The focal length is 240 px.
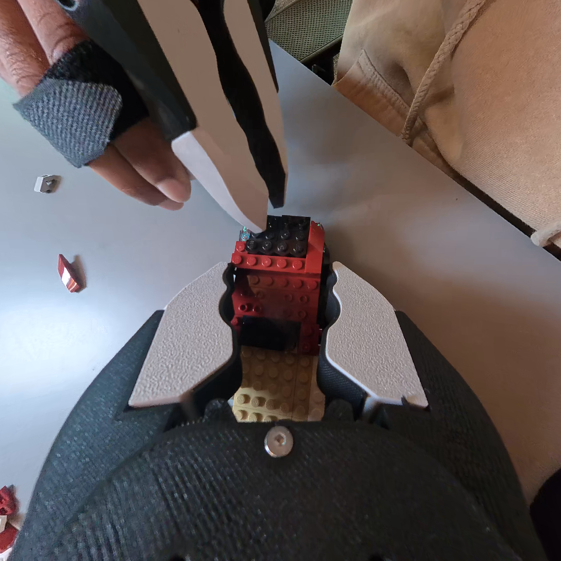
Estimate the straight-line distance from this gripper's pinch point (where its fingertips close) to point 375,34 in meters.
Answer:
0.190

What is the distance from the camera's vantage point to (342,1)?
0.300 meters

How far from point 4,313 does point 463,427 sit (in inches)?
11.64

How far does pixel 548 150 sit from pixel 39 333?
0.321 metres

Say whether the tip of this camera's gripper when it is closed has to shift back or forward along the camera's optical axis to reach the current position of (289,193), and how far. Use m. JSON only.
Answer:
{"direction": "forward", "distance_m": 0.026}

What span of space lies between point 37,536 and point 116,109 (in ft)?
0.351

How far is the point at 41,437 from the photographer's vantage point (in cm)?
16.2

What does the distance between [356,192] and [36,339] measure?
10.23 inches

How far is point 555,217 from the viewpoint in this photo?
0.106 metres

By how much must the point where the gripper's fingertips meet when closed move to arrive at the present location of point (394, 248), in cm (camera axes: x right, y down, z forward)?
(7.3, -1.1, 0.5)

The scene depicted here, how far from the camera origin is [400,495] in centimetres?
4.3

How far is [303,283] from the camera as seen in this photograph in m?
0.122

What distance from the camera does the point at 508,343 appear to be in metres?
0.129

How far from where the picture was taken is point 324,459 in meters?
0.047

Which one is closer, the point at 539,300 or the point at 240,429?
the point at 240,429

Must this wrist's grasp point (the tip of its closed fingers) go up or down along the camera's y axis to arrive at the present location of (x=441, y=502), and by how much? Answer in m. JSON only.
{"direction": "down", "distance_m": 0.049}

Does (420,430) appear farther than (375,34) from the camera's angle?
No

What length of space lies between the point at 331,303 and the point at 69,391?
7.64 inches

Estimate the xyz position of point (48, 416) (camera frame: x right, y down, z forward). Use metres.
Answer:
(-0.162, 0.095, 0.164)

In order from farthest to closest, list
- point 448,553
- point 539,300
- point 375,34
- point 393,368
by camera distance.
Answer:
point 375,34, point 539,300, point 393,368, point 448,553

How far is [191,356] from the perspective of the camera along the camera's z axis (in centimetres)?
7.3

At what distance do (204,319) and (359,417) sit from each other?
6.0cm

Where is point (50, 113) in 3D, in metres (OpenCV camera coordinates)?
(-0.074, -0.054, 0.076)

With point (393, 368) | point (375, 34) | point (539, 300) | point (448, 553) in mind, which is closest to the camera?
point (448, 553)

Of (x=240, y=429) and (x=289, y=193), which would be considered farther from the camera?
(x=289, y=193)

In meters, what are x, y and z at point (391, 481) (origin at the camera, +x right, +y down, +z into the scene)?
(0.021, 0.038, 0.044)

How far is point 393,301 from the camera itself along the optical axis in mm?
143
